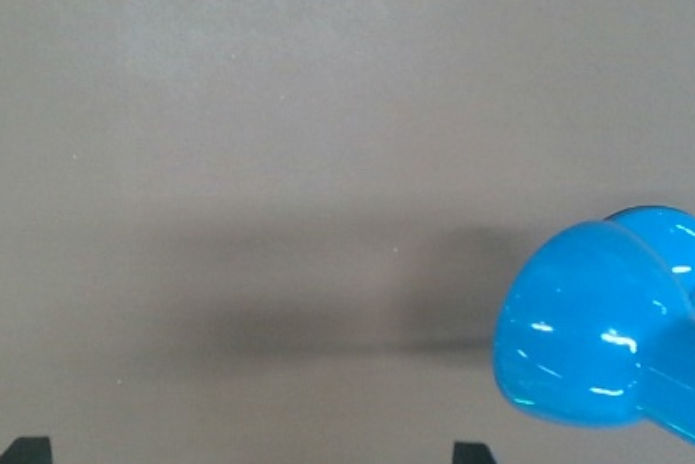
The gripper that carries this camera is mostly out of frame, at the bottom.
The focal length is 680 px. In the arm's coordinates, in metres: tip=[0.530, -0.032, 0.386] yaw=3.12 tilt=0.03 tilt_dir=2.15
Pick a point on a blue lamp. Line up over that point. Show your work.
Blue lamp: at (609, 340)
Going straight down, the gripper lands at: (277, 214)
Offset right in the image ~ 0.163 m
Offset up in the image ~ -0.028 m
Image right, in the arm's axes = (cos(yaw), sin(yaw)) = (cos(3.12), sin(3.12)) = (-1.000, 0.022)
Image up, in the arm's axes = (-sin(yaw), cos(yaw)) = (-0.022, -1.000)
Move = offset right * image right + offset up * image up = 0.163 * (-1.000, 0.022) + (-0.028) * (-0.022, -1.000) = (-0.162, 0.032) m
Target = tip + move = (0.530, -0.032) + (-0.162, 0.032) = (0.368, 0.000) m
Distance to move = sqrt((-0.162)**2 + 0.032**2) = 0.165 m
Lined up to begin with (within 0.02 m)? 0.165 >= 0.02, so no
